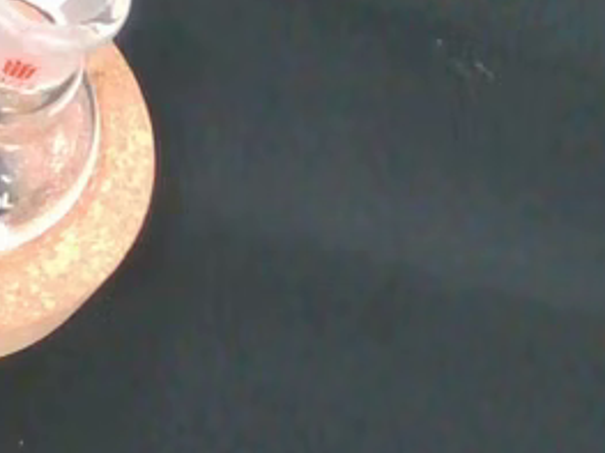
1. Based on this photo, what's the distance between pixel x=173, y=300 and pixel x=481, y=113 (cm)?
10.1 centimeters
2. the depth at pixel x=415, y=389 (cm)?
32.6 centimeters
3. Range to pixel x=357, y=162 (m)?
0.339 meters
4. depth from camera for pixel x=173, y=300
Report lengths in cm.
30.7 centimeters
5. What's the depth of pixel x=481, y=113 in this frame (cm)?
36.0 centimeters
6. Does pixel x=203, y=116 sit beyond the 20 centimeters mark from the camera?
Yes
